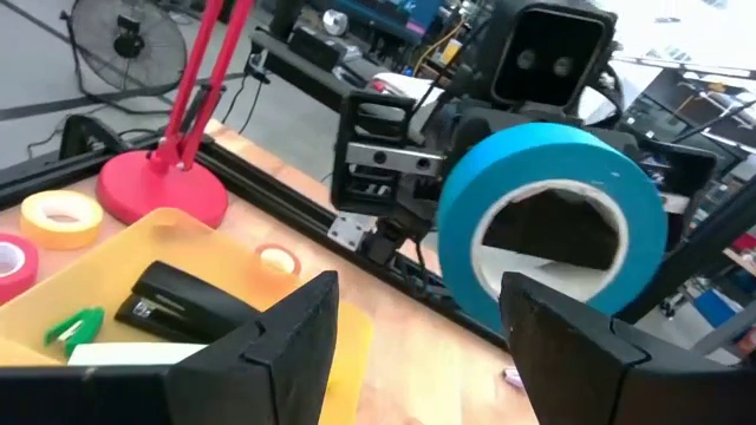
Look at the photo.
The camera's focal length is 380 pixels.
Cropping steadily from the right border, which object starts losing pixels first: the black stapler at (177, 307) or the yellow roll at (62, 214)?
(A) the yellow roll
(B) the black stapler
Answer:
(B)
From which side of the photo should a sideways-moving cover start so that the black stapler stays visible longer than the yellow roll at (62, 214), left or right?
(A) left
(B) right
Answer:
(A)
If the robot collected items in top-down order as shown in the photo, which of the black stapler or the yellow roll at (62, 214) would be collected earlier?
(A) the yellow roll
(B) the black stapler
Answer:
(A)
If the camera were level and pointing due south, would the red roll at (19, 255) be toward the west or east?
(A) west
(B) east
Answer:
(B)
